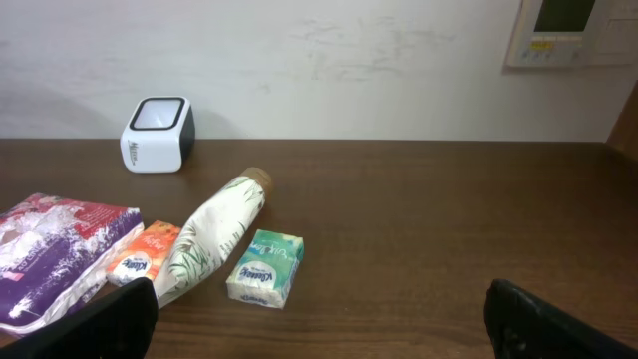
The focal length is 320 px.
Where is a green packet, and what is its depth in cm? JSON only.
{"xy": [262, 275], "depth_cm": 28.7}
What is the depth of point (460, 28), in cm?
53.5
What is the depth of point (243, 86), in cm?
58.4
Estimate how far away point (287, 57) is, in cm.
56.0
